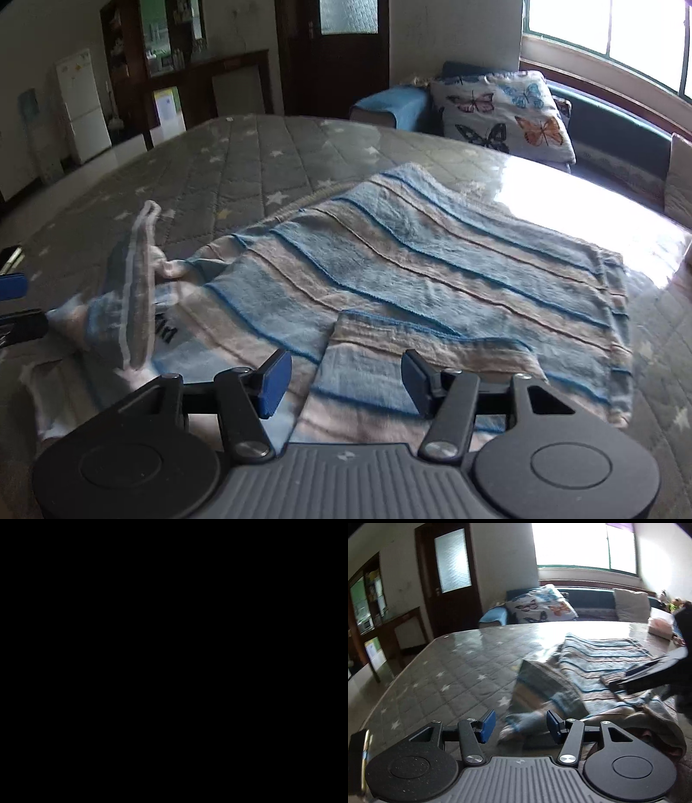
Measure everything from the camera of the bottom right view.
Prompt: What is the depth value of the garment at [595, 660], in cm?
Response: Depth: 36.6 centimetres.

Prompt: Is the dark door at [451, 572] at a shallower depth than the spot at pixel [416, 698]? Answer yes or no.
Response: no

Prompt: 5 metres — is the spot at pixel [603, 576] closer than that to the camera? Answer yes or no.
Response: yes

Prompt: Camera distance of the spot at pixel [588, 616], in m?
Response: It's 1.774 metres away.

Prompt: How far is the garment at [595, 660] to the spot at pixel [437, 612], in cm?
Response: I'd say 248.7 centimetres.

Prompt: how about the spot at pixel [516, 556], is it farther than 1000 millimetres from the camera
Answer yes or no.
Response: yes

